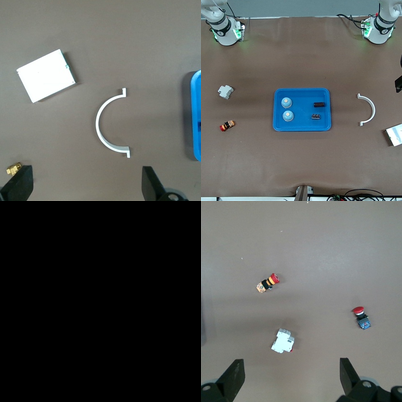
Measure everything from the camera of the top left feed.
What side-to-side motion aligns the claw with the tray located at (194, 133)? In cm, please. Tell me briefly.
Approximately 27.4 centimeters to the right.

